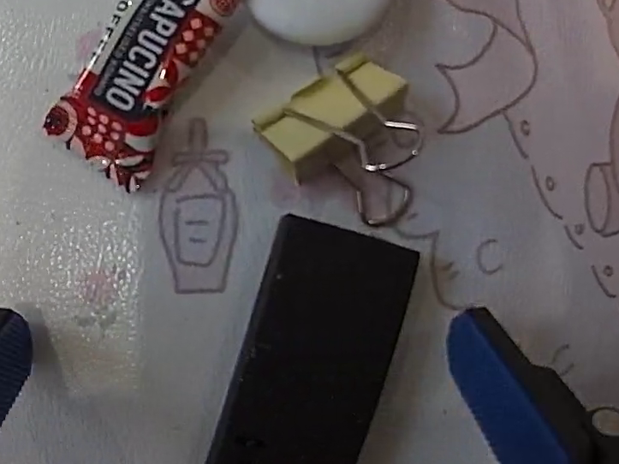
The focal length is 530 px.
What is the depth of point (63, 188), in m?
0.119
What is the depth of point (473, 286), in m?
0.118
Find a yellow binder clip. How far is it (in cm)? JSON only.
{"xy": [330, 119], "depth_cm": 11.2}
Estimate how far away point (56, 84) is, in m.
0.123
